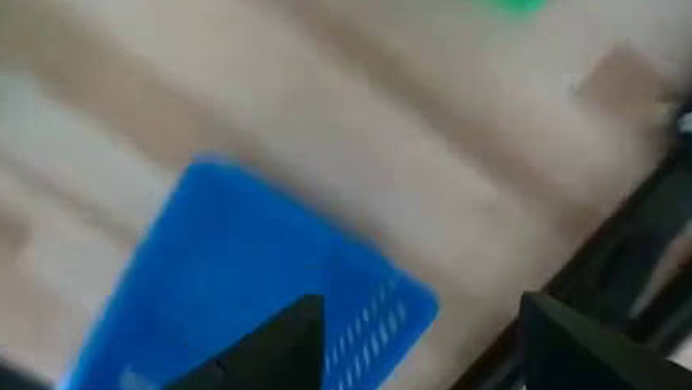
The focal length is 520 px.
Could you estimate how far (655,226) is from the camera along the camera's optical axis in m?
0.262

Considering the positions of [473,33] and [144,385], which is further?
[144,385]

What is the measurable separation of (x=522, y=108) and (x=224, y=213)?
0.162 m

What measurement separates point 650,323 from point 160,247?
0.909 feet

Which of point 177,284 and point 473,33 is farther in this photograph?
point 177,284

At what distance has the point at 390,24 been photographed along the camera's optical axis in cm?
25.0

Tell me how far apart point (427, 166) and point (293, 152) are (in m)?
0.069

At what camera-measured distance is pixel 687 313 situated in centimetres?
28.2

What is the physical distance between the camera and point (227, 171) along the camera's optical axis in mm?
268

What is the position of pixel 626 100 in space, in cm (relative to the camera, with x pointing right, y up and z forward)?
(14.5, 4.8, 26.4)

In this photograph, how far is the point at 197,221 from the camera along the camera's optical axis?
0.275 m

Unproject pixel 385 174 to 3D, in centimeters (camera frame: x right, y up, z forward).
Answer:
(2.1, 1.0, 27.2)

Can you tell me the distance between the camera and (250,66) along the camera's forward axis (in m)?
0.253

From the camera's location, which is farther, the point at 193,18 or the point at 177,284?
the point at 177,284

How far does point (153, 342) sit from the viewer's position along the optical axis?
0.970 feet

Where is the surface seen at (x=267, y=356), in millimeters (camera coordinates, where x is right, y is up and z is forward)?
(-11, -23, 74)

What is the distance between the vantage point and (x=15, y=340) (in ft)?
0.961

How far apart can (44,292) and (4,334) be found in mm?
37

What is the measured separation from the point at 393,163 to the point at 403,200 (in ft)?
0.069

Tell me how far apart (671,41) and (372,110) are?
0.154m

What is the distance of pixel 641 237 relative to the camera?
263 mm
